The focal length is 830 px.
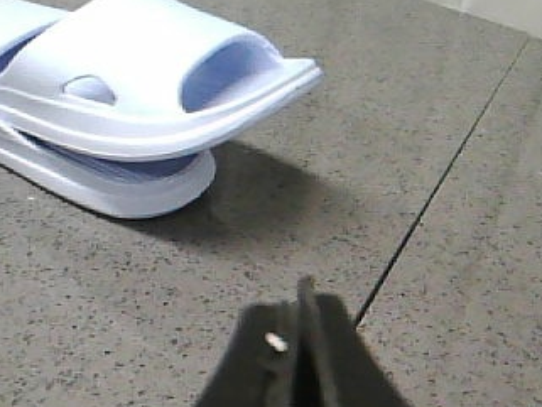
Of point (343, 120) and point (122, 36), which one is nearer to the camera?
point (122, 36)

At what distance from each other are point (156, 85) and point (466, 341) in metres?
0.186

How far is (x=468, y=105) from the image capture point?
0.587 metres

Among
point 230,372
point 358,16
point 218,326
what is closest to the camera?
point 230,372

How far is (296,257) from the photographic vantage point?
0.421m

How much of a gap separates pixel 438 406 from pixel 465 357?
0.035 m

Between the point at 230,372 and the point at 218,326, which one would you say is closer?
the point at 230,372

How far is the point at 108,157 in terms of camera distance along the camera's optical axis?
38.6 centimetres

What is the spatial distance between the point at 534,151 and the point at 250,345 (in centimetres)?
48.7

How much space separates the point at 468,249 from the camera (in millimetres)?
451

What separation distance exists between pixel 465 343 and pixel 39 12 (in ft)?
0.953

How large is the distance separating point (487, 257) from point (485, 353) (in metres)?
0.074

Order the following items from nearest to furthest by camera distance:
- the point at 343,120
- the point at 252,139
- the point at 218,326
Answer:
the point at 218,326, the point at 252,139, the point at 343,120

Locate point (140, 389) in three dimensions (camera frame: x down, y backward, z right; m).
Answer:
(0.074, -0.341, -0.052)

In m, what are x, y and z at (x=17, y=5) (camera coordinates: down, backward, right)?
(-0.115, -0.482, -0.148)

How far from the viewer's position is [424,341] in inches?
15.27

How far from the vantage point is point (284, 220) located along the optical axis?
44.5 cm

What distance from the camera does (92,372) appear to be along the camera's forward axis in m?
0.343

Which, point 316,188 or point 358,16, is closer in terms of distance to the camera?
point 316,188

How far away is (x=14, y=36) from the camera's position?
0.441 metres

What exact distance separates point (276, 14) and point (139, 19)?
27.8 centimetres

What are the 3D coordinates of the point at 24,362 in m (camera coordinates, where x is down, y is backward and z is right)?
(0.063, -0.343, -0.099)

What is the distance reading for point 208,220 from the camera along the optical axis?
43.4 centimetres
